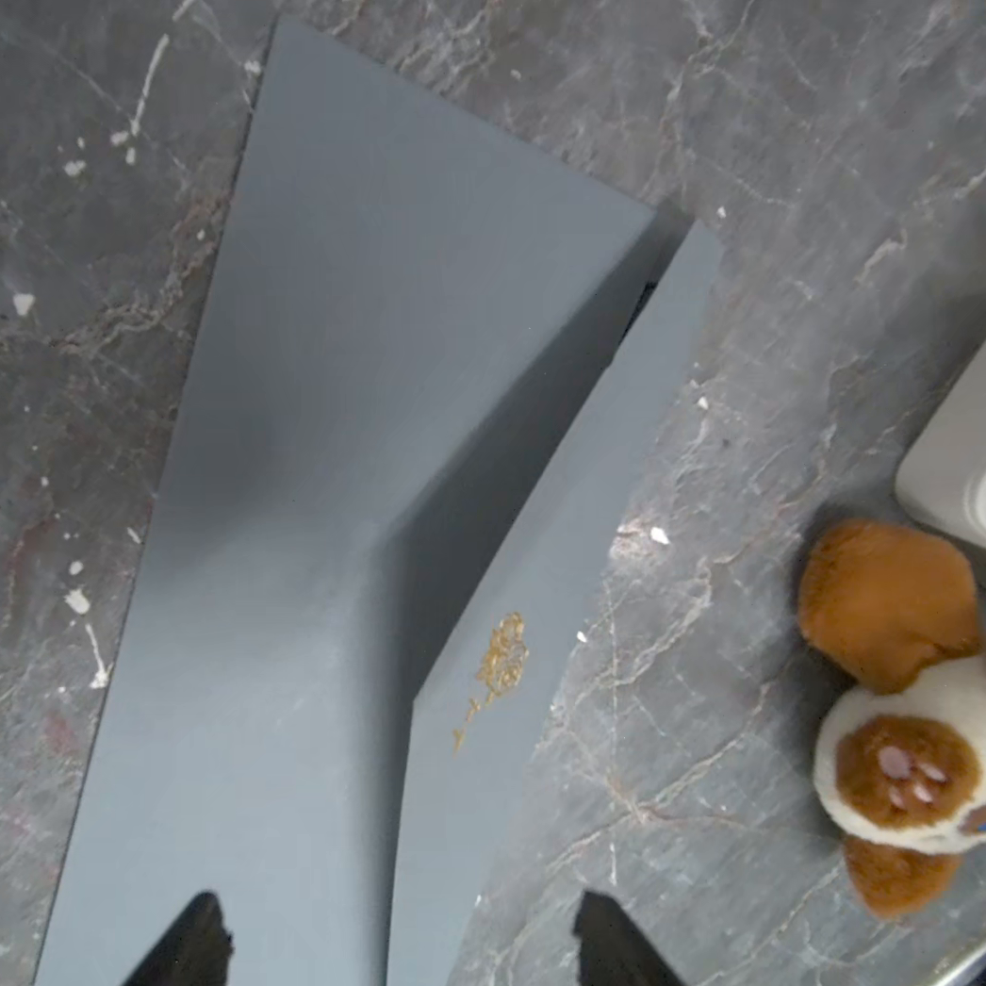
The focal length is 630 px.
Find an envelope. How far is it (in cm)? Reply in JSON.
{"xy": [456, 309], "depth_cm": 14.2}
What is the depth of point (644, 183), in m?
0.144
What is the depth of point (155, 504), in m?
0.141
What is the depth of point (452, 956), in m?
0.186
